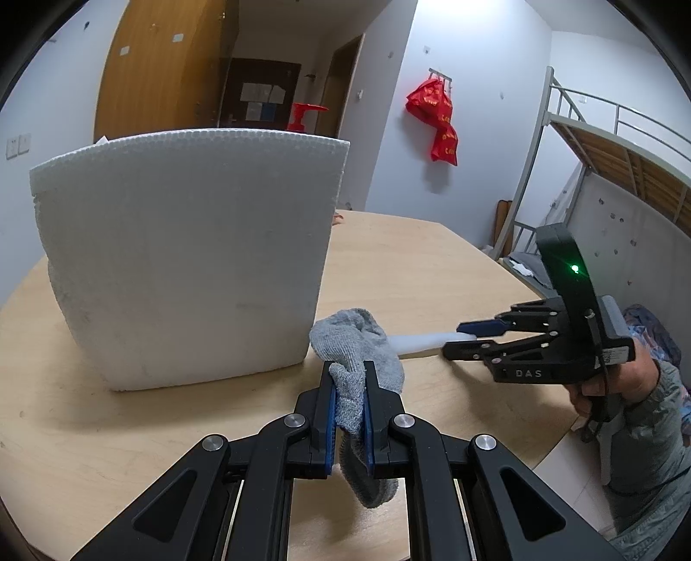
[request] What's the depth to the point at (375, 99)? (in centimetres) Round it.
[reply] Somewhere near 146cm.
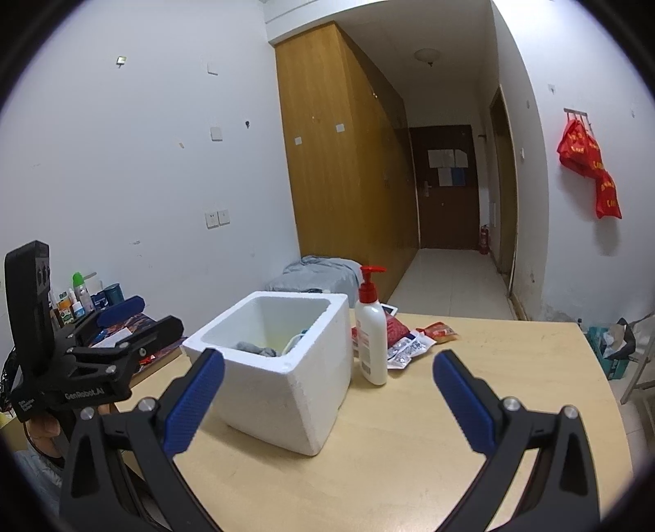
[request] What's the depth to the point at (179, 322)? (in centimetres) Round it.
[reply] Somewhere near 15cm.
